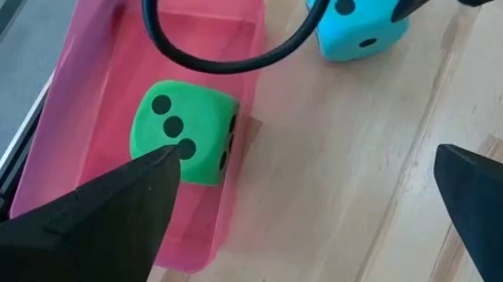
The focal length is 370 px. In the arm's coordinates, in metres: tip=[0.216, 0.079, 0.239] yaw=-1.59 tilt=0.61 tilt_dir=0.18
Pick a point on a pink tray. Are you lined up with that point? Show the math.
Pink tray: at (111, 65)
Going straight down, the gripper lands at: (324, 179)
Gap right in the image ≈ -0.232 m
Gap up in the image ≈ 0.126 m
Image right, in the arm's axes = (cos(yaw), sin(yaw)) = (cos(-1.59), sin(-1.59)) = (-0.019, -1.000)
Image up, in the arm's axes = (-sin(yaw), cos(yaw)) = (1.000, -0.019)
Move = gap right × image right + gap up × image up = -0.232 × (-0.019, -1.000) + 0.126 × (1.000, -0.019) = (0.130, 0.230) m
Target = tip + move = (0.216, 0.079) + (0.130, 0.230) = (0.346, 0.309) m
Distance to move = √(0.130² + 0.230²) = 0.264 m
Lined up (within 0.02 m)? 0.264 ≥ 0.02, so no
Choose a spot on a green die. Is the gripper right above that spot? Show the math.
Green die: at (185, 113)
Going straight down, the gripper lands at: (324, 179)
Gap right in the image ≈ -0.110 m
Gap up in the image ≈ 0.051 m
Image right, in the arm's axes = (cos(yaw), sin(yaw)) = (cos(-1.59), sin(-1.59)) = (-0.019, -1.000)
Image up, in the arm's axes = (-sin(yaw), cos(yaw)) = (1.000, -0.019)
Move = gap right × image right + gap up × image up = -0.110 × (-0.019, -1.000) + 0.051 × (1.000, -0.019) = (0.053, 0.109) m
Target = tip + move = (0.216, 0.079) + (0.053, 0.109) = (0.269, 0.188) m
Distance to move = √(0.053² + 0.109²) = 0.121 m
Lined up (within 0.02 m)? 0.121 ≥ 0.02, so no
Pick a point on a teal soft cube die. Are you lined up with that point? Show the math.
Teal soft cube die: at (358, 32)
Going straight down, the gripper lands at: (324, 179)
Gap right in the image ≈ 0.034 m
Gap up in the image ≈ 0.120 m
Image right, in the arm's axes = (cos(yaw), sin(yaw)) = (cos(-1.59), sin(-1.59)) = (-0.019, -1.000)
Image up, in the arm's axes = (-sin(yaw), cos(yaw)) = (1.000, -0.019)
Move = gap right × image right + gap up × image up = 0.034 × (-0.019, -1.000) + 0.120 × (1.000, -0.019) = (0.119, -0.036) m
Target = tip + move = (0.216, 0.079) + (0.119, -0.036) = (0.335, 0.043) m
Distance to move = √(0.119² + (-0.036)²) = 0.124 m
Lined up (within 0.02 m)? 0.124 ≥ 0.02, so no
